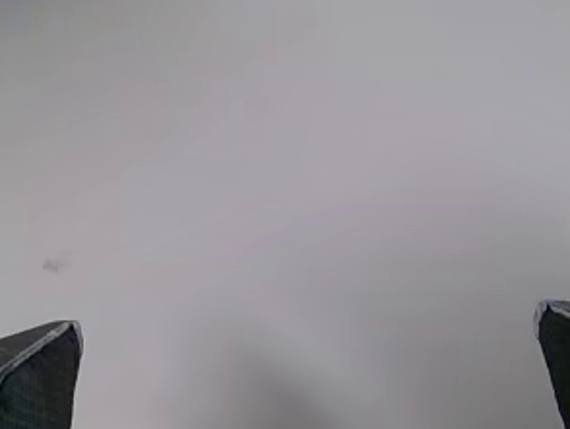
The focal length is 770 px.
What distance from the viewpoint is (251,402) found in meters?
0.150

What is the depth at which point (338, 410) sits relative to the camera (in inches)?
5.84

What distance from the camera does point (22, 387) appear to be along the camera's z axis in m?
0.074

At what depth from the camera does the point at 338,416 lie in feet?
0.484

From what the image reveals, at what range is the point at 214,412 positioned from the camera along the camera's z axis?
0.485 feet

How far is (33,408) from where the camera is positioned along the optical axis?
7.7 centimetres

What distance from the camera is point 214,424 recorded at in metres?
0.146

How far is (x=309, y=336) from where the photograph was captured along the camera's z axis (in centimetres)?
16.1

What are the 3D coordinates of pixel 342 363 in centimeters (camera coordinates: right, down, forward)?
(1.2, 3.1, 15.6)

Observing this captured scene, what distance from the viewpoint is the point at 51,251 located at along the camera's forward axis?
0.182 meters
